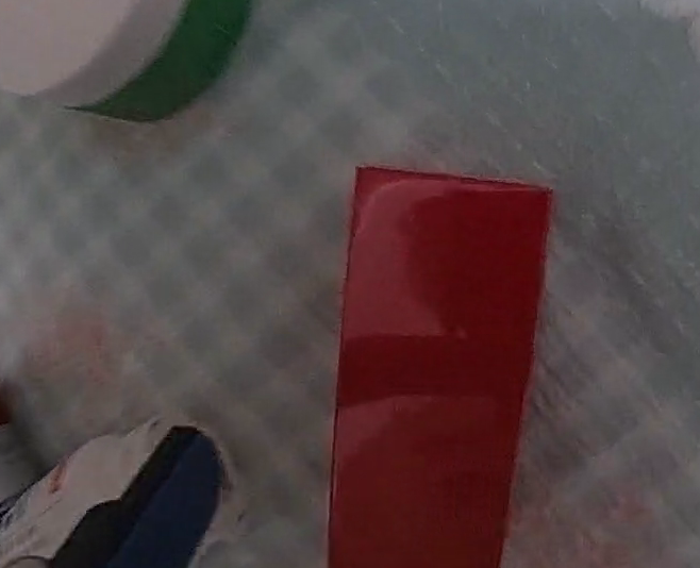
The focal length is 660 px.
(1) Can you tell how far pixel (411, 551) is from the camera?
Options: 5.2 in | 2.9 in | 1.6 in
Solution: 5.2 in
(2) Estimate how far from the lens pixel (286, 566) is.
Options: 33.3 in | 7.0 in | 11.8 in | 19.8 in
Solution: 7.0 in
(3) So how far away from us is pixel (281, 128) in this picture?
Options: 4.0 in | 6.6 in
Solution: 6.6 in
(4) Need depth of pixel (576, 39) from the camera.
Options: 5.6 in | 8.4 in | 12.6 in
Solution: 5.6 in
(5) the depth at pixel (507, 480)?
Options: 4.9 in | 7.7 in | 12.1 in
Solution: 4.9 in
